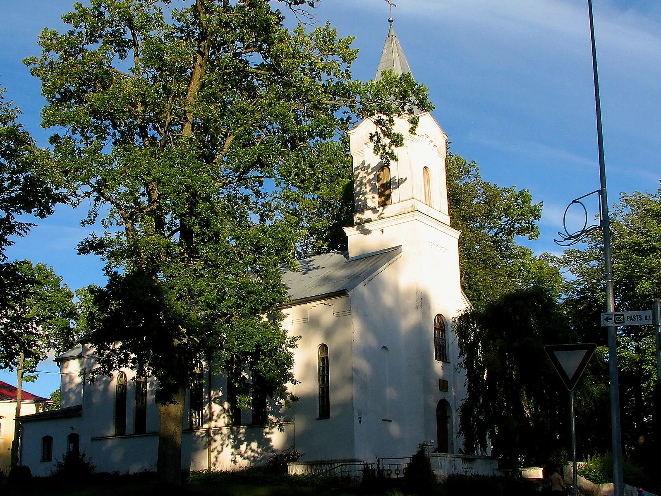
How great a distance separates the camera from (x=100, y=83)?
2566cm

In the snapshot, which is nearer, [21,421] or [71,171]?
[71,171]

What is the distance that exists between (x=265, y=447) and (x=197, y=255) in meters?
10.3

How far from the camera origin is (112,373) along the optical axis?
125 ft

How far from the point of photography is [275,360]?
2515 centimetres

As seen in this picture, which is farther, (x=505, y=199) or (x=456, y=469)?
(x=505, y=199)

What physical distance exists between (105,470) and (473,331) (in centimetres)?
2057

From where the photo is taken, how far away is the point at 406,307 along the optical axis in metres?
32.5

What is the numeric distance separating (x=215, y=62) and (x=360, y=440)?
1474 cm

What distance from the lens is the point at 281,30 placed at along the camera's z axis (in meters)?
26.3

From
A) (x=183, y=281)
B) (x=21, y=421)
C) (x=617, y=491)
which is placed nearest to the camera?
(x=617, y=491)

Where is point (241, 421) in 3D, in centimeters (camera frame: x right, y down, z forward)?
(-382, 747, 3269)

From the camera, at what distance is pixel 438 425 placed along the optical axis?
32026 mm

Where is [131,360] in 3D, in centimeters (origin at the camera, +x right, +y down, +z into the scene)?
(-656, 372, 2500)

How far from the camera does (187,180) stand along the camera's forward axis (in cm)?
2319

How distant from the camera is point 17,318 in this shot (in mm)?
26343

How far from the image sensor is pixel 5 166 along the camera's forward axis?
25.6 m

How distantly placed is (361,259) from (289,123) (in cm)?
1070

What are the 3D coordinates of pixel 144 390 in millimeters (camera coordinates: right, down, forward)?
(-9278, 7083, 37789)

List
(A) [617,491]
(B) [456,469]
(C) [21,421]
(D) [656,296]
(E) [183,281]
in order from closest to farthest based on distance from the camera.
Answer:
(A) [617,491]
(E) [183,281]
(B) [456,469]
(D) [656,296]
(C) [21,421]

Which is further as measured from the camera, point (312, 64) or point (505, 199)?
point (505, 199)

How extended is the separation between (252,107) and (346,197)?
19.7 m

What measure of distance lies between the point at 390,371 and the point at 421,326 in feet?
8.18
